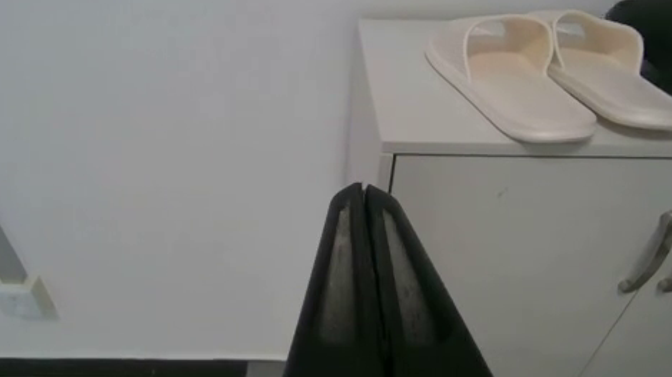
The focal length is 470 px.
[request] Is point (245, 169) or point (645, 323) the nearer one?
[reply] Point (645, 323) sits closer.
[request] camera to point (245, 186) distance pls
[reply] The camera is 71.3 centimeters from point (245, 186).
[request] Estimate the distance between the camera and point (0, 109).
[reply] I'd say 62.5 centimeters.
